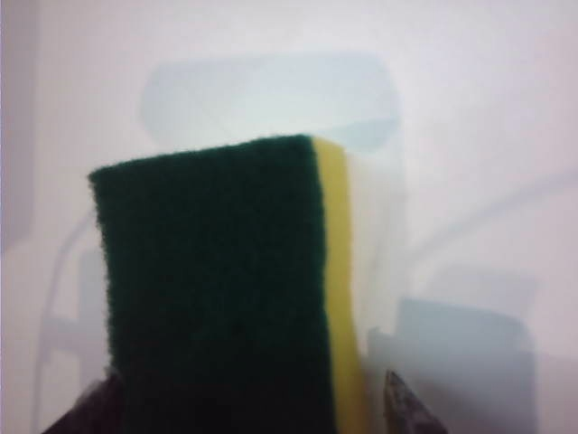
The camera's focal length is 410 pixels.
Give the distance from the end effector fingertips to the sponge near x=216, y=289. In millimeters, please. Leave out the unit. 29
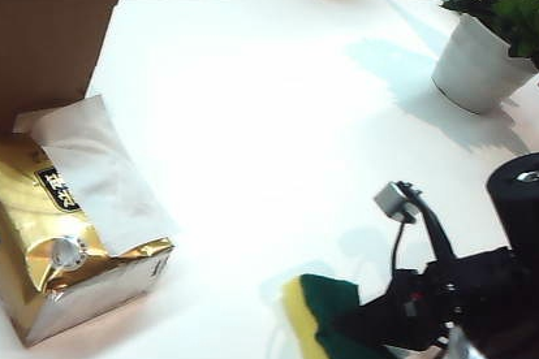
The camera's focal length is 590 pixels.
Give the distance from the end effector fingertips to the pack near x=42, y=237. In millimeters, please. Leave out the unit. 312
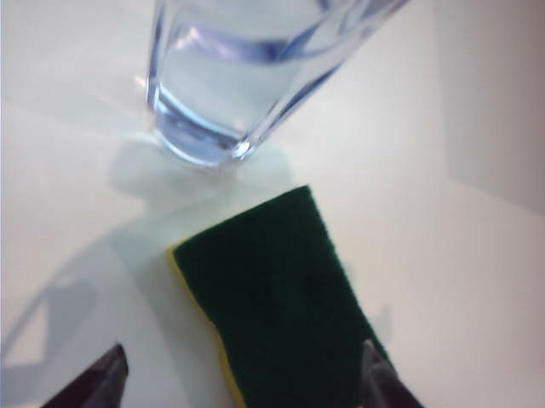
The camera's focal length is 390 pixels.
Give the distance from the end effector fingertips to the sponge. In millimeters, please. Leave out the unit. 75
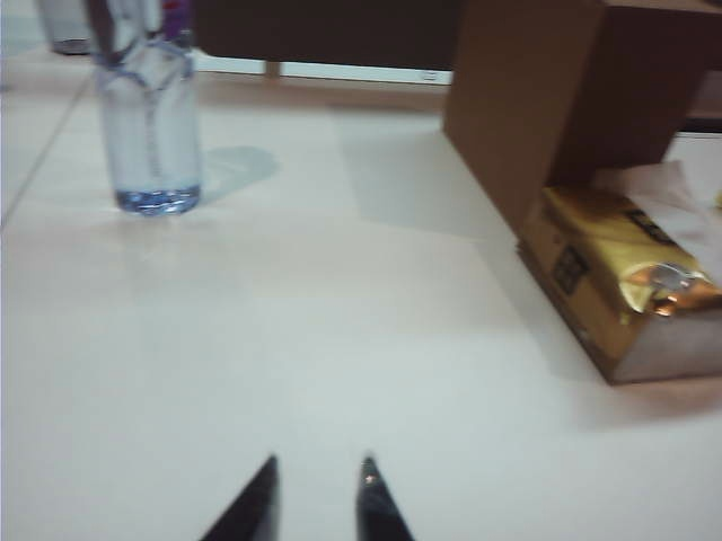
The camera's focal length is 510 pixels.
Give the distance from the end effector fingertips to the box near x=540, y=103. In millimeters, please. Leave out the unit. 349
